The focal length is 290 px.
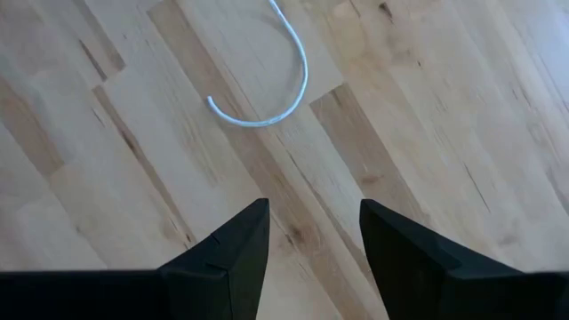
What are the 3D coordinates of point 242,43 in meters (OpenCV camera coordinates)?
(-0.046, -0.114, 0.277)

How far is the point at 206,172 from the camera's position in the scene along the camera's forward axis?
288mm

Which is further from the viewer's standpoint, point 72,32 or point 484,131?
point 484,131

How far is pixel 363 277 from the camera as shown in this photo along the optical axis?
308mm

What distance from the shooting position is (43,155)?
0.910 feet

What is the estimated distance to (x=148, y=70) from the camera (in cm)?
27.4

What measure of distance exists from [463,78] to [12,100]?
0.443 meters

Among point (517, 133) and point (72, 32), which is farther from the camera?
point (517, 133)

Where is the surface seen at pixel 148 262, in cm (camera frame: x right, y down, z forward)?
(-14.7, 10.5, 29.4)

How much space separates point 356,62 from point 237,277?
265 millimetres

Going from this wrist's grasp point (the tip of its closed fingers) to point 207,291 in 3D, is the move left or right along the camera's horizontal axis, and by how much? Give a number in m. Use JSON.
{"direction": "left", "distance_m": 0.024}

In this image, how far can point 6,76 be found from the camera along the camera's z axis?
268mm

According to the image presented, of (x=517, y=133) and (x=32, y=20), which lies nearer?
(x=32, y=20)

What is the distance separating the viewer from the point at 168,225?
0.291m

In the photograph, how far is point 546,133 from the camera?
0.302 meters

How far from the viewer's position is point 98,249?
0.291 metres

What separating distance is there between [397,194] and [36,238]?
0.372m

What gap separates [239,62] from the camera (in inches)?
10.99

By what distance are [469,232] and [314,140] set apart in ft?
0.649

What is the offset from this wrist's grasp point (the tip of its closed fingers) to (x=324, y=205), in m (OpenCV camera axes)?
(0.025, 0.028, 0.189)

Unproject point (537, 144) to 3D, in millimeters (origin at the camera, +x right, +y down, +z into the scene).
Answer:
(263, -17, 302)

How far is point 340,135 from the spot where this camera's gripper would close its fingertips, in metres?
0.192

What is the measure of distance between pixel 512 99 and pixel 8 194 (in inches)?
20.44

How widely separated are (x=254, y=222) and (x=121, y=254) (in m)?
0.278

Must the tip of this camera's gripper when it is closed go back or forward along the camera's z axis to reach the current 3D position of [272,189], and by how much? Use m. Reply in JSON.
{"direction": "forward", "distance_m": 0.184}
